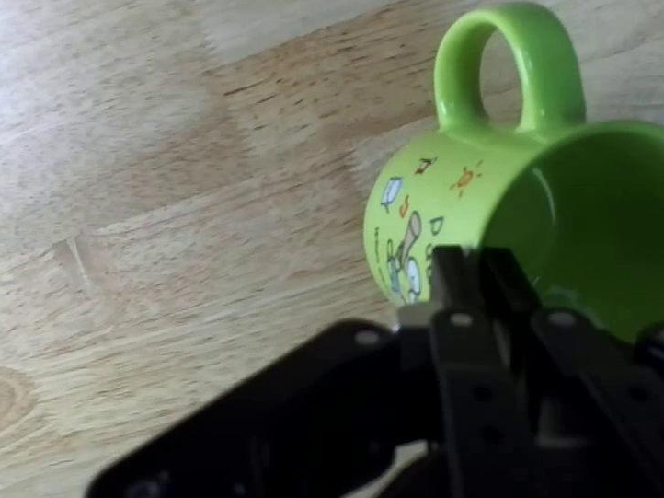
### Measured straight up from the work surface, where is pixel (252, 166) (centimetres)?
0.0 centimetres

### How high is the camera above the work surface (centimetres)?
30.2 centimetres

